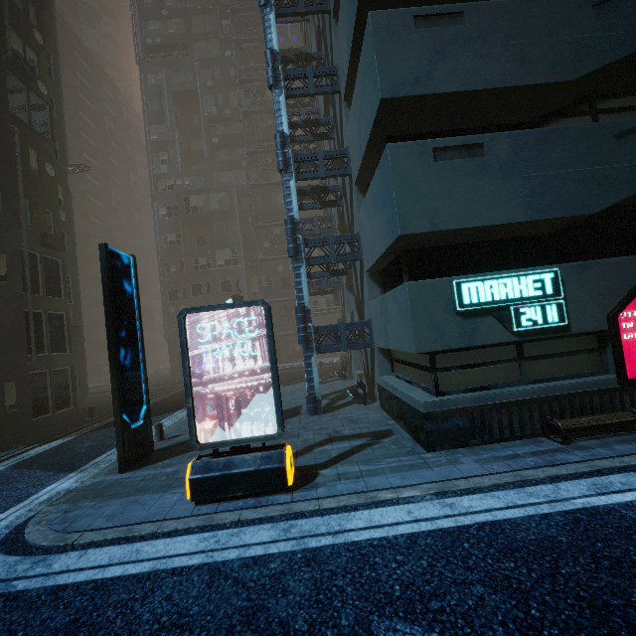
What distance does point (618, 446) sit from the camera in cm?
569

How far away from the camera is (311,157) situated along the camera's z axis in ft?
36.1

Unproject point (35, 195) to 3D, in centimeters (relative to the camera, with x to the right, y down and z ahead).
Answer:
(-1468, -637, 1652)

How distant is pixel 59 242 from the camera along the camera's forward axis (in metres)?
17.3

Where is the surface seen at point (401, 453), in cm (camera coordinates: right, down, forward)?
(173, 279, 655)

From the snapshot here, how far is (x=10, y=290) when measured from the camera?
14875 mm

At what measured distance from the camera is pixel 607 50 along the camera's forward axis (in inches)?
278

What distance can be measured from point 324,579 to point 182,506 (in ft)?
10.2

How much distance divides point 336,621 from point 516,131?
29.3ft

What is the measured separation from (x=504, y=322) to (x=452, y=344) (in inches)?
46.0

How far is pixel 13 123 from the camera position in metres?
15.7

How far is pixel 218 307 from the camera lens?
5789 millimetres

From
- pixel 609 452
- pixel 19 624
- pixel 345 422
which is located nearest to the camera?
pixel 19 624

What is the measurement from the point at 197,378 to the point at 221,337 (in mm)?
5562

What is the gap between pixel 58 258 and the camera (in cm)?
1766

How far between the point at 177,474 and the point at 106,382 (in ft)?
128

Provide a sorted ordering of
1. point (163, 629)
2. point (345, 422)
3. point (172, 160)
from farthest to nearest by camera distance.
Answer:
point (172, 160)
point (345, 422)
point (163, 629)

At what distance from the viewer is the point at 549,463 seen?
539 centimetres

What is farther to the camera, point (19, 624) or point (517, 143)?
point (517, 143)

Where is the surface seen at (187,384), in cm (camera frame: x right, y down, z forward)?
(-234, 118, 570)

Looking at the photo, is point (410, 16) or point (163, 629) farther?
point (410, 16)

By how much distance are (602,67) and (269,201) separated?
1210 inches

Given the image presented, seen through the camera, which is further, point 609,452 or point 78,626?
point 609,452
